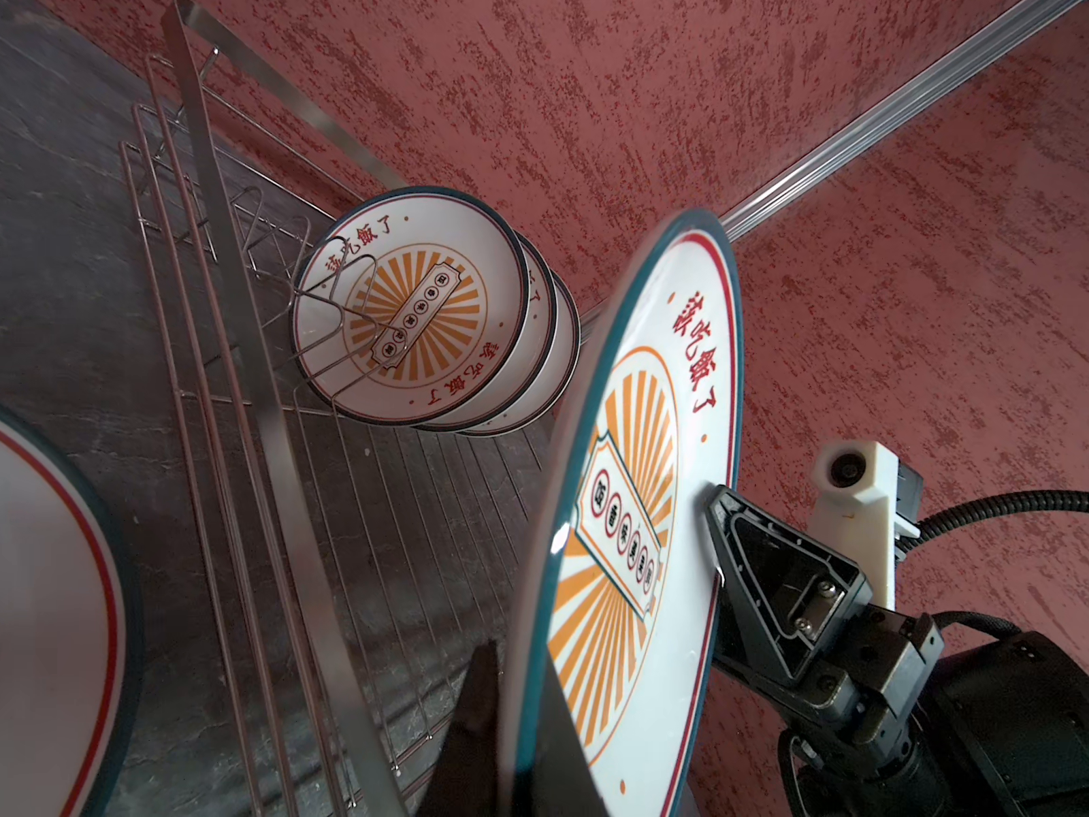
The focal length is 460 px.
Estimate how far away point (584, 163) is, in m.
0.60
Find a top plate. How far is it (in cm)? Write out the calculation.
Pixel: (412, 308)
Edges: (342, 411), (481, 202)
Apparent span = sqrt((481 - 342)**2 + (411 - 202)**2) = 251 px
Real span ~ 17.8 cm
Depth = focal length * real span / apparent span = 460 * 17.8 / 251 = 32.6 cm
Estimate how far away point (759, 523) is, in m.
0.21
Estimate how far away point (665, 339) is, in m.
0.17
